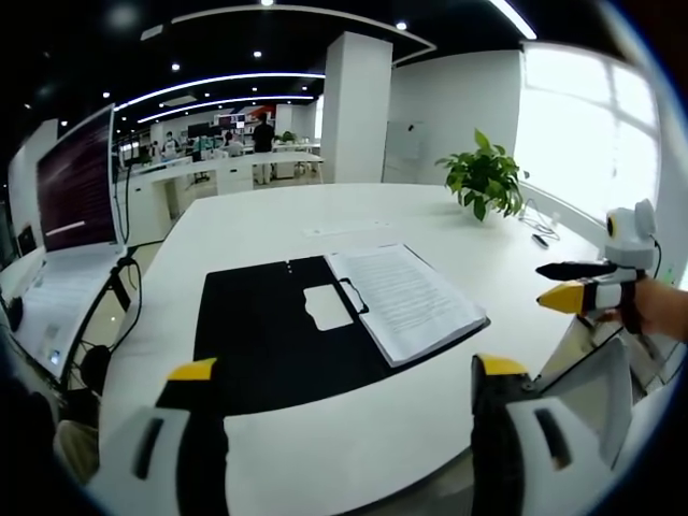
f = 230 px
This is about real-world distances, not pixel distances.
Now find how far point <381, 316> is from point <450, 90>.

~3.35 metres.

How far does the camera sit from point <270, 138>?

~3.87 metres.

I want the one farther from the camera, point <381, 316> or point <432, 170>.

Point <432, 170>.

